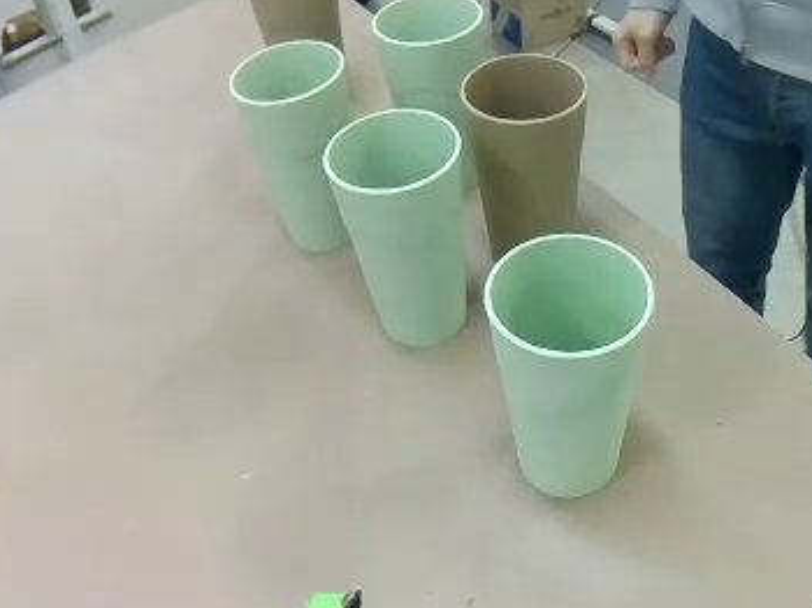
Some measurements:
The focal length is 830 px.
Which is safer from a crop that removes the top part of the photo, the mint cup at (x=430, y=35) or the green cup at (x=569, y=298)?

the green cup

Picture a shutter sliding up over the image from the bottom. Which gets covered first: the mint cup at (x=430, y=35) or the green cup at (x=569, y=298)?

the green cup

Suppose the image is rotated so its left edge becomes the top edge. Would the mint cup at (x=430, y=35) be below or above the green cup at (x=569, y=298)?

above

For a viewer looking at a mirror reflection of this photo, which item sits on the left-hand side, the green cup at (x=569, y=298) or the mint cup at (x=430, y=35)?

the green cup

